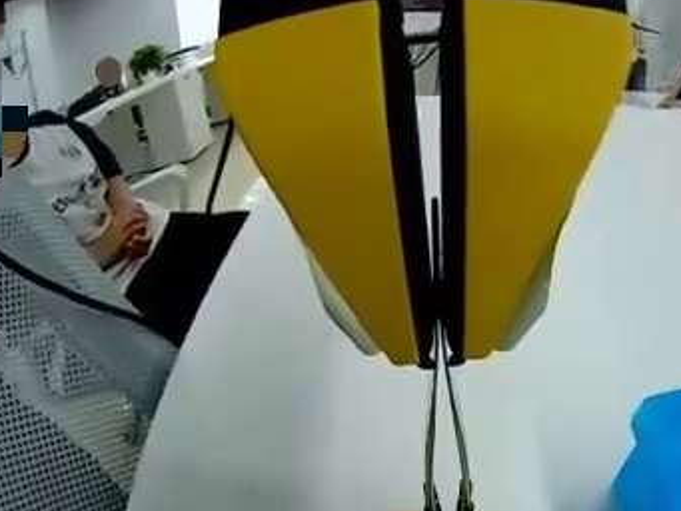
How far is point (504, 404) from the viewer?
0.578 feet

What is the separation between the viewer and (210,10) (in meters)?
3.867

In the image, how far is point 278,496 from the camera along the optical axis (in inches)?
6.33

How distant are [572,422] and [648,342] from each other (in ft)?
0.253

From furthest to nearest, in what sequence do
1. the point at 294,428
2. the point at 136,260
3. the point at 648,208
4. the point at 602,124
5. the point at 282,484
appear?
the point at 136,260 → the point at 648,208 → the point at 294,428 → the point at 282,484 → the point at 602,124

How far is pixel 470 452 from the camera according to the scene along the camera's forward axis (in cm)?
16.0

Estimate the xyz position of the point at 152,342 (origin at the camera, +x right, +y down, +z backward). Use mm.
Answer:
(-124, 49, -251)

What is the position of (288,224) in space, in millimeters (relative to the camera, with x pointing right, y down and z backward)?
(-45, -27, -362)

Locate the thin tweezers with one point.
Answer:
[446, 430]

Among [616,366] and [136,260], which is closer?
[616,366]

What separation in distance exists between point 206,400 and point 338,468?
0.289 feet

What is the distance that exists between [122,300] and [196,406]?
0.087 meters

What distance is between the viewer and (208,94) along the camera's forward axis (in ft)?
12.468

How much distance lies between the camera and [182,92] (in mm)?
3066

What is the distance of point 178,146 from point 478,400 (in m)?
3.520

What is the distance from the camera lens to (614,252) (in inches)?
10.13

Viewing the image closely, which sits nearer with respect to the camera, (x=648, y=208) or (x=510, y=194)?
(x=510, y=194)

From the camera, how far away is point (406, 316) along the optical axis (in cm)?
5.4
